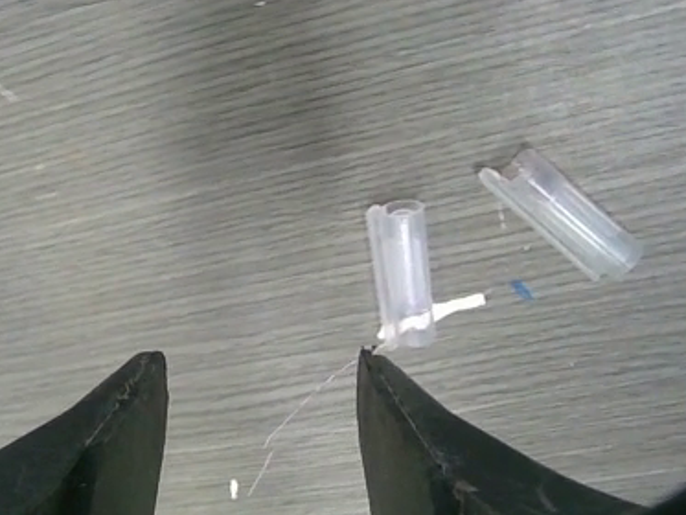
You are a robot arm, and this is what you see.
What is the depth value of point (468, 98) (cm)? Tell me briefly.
The camera is separated from point (468, 98) by 18.2 centimeters.

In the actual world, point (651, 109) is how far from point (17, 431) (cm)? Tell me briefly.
Point (651, 109) and point (17, 431) are 21.1 centimeters apart.

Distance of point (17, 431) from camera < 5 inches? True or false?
false

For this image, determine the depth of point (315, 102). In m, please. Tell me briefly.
Point (315, 102) appears at a camera distance of 0.183 meters.

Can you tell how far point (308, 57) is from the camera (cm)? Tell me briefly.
Seen from the camera, point (308, 57) lies at a depth of 17.8 centimeters.

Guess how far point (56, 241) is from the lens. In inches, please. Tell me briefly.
From the lens, point (56, 241) is about 7.9 inches away.

